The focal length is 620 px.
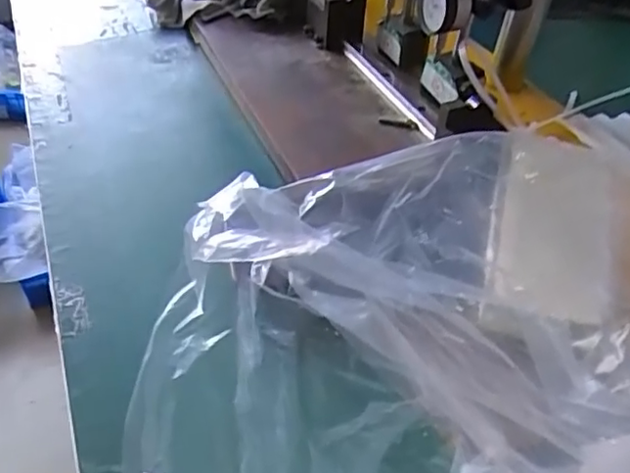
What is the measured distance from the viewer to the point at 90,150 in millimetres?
523

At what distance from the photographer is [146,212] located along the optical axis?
19.00 inches

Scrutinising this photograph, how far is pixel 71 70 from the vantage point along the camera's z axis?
64.8 cm

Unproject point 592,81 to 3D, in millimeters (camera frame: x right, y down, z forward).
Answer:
(271, -153, 644)

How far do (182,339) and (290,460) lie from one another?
8.1 cm

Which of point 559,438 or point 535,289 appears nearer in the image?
point 559,438

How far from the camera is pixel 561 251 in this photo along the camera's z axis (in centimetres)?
38.7

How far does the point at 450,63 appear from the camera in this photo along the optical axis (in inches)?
20.15

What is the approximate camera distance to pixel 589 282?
380 millimetres

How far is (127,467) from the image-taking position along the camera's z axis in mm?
278

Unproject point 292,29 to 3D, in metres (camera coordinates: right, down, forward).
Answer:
(-0.024, -0.208, 0.622)

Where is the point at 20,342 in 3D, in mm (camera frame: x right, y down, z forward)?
(-650, 234, 1303)

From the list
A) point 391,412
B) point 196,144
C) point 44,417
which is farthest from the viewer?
point 44,417

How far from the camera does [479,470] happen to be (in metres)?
0.290

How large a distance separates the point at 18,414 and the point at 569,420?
1.125 metres

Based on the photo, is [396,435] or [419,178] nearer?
[419,178]

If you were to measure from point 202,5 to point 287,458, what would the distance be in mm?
545

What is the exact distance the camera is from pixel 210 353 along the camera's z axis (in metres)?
0.296

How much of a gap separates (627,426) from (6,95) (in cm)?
197.4

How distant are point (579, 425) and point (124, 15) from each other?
64.8cm

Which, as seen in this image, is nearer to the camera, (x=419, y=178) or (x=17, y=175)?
(x=419, y=178)

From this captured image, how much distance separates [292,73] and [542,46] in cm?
26.1

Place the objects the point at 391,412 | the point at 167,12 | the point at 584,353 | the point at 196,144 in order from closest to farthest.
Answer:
the point at 391,412
the point at 584,353
the point at 196,144
the point at 167,12
